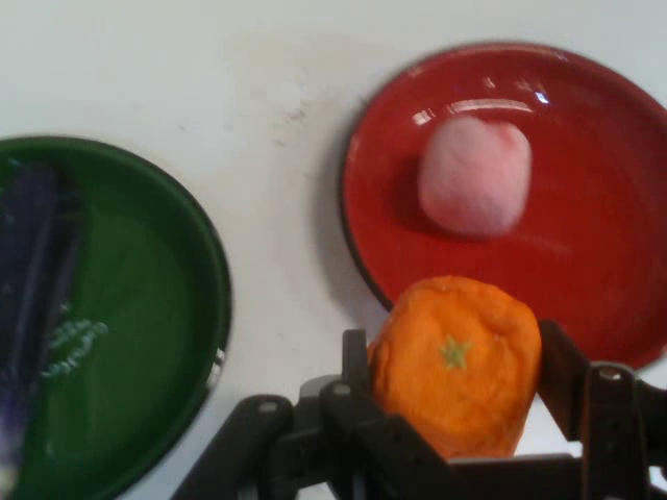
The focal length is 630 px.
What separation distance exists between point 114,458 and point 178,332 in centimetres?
7.2

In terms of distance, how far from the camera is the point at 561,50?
439mm

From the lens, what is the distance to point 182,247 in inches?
14.70

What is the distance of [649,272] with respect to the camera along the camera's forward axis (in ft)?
1.32

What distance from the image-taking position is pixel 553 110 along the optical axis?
0.45 metres

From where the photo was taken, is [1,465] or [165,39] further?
[165,39]

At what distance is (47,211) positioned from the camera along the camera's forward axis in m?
0.36

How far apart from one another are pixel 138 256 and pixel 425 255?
0.577 feet

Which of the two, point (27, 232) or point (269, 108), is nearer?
point (27, 232)

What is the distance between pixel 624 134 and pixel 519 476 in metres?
0.39

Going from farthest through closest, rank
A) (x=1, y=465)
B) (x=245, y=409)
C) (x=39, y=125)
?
(x=39, y=125)
(x=1, y=465)
(x=245, y=409)

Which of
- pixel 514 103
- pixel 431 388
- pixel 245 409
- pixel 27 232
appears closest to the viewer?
pixel 245 409

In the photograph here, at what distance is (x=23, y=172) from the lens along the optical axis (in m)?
0.36

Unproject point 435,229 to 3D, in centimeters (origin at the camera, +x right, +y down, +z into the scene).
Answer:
(6.5, -1.3, 40.7)

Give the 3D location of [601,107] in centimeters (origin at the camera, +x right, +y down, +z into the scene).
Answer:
(18.5, -9.8, 44.1)

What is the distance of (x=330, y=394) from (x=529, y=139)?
35.7 centimetres

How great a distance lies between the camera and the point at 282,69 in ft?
1.47

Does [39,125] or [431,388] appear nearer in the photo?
[431,388]

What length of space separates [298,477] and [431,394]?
4.3 cm

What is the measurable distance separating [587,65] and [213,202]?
0.27 meters

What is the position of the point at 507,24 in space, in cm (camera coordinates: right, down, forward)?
(13.3, -17.4, 49.0)

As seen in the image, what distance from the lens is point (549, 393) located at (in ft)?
0.53

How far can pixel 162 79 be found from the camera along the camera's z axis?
1.419 feet
